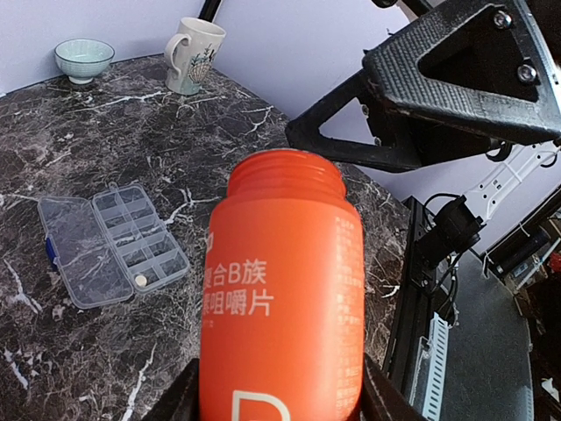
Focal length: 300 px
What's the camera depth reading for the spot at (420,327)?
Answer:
Looks like 41.7 centimeters.
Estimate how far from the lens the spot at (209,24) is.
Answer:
It's about 50.7 centimeters away.
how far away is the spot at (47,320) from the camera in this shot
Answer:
The spot at (47,320) sits about 20.7 centimeters away.
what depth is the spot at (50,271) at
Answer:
I'd estimate 23.6 centimeters.
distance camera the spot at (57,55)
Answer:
About 36.5 centimeters from the camera.
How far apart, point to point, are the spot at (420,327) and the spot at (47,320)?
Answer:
~49.4 centimeters
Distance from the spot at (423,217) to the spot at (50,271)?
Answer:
~73.1 centimeters
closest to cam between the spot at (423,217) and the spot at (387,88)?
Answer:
That's the spot at (387,88).
